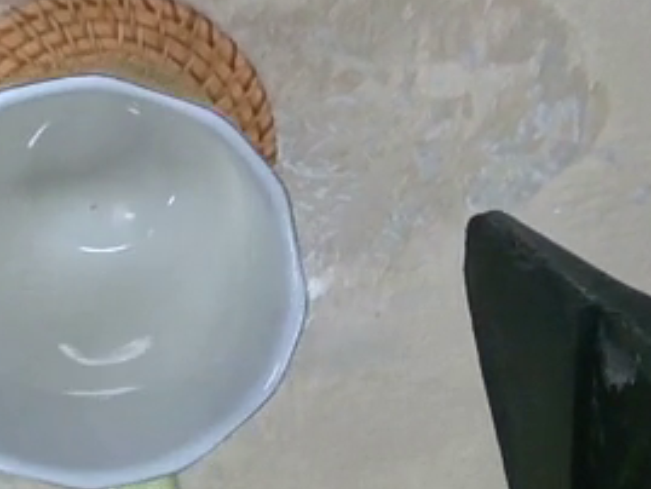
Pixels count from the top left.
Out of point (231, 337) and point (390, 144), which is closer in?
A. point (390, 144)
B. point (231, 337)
B. point (231, 337)
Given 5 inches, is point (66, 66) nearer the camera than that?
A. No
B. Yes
A. No
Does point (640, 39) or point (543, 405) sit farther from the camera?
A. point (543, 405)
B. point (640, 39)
B. point (640, 39)
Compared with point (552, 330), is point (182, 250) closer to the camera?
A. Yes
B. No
B. No
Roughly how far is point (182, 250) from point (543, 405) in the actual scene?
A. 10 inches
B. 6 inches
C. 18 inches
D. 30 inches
B. 6 inches
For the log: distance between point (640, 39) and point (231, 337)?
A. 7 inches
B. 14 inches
A. 7 inches
